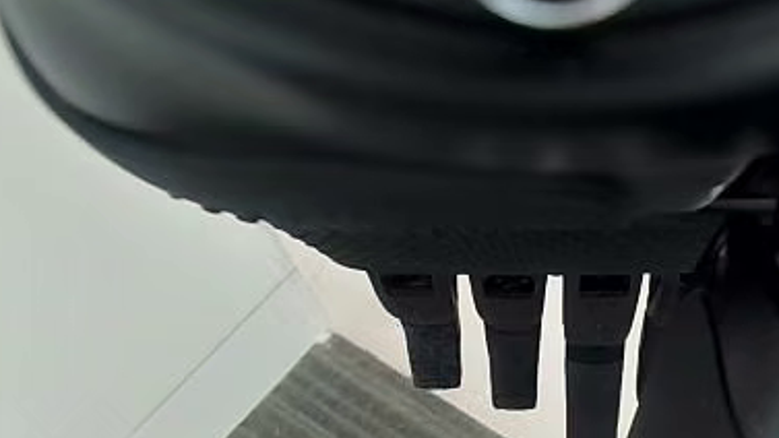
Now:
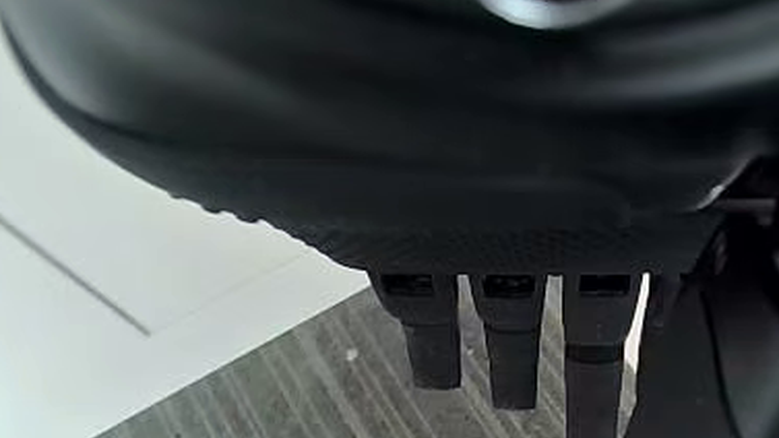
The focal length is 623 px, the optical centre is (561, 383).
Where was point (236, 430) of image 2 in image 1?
out of view
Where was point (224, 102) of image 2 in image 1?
on the gripper
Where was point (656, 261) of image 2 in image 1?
on the gripper
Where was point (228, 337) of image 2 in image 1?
out of view
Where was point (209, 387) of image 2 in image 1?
out of view
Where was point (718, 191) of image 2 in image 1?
on the gripper
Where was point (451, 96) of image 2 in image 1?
on the gripper
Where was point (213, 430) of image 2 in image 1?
out of view
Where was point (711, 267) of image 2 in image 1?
on the gripper
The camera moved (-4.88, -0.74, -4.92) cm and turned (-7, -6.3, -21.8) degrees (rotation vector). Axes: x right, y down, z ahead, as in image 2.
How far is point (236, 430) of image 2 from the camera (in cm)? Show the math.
Match in image 1: out of view, so can't triangulate
Depth by eye ≈ 61.8 cm
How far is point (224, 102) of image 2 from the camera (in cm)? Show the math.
Match in image 1: it moves with the camera, so can't triangulate
Depth by eye ≈ 5.3 cm
